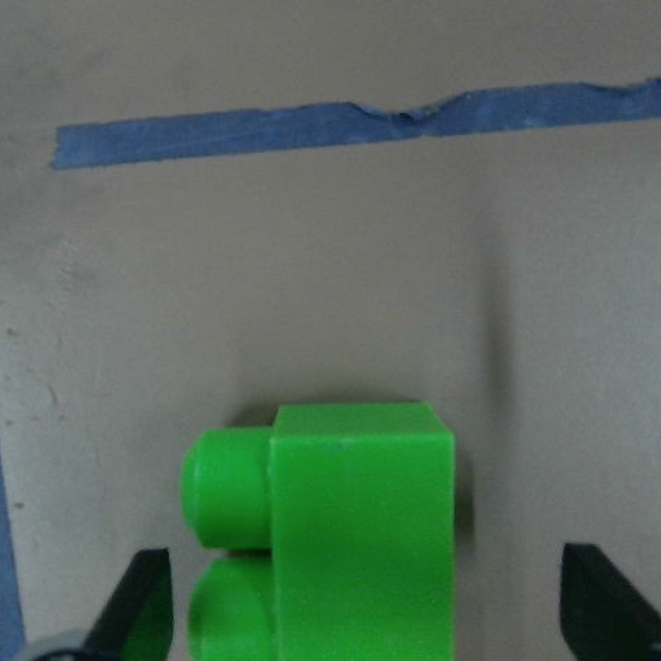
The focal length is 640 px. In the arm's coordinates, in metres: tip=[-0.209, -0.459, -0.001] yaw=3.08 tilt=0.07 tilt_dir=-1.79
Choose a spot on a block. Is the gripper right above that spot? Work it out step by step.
Block: pixel (354, 530)
Going straight down, the gripper lands at: (362, 561)
Offset right in the image ≈ -0.004 m
Offset up in the image ≈ 0.018 m
Image right, in the arm's axes = (cos(yaw), sin(yaw)) = (cos(3.08), sin(3.08)) = (-0.998, 0.062)
Image up, in the arm's axes = (-sin(yaw), cos(yaw)) = (-0.062, -0.998)
Move = offset right × image right + offset up × image up = -0.004 × (-0.998, 0.062) + 0.018 × (-0.062, -0.998) = (0.003, -0.018) m
Target = tip + move = (-0.209, -0.459) + (0.003, -0.018) = (-0.206, -0.477) m
Distance to move = √(0.003² + (-0.018)²) = 0.018 m
Lined up (within 0.02 m)? 0.018 < 0.02, so yes
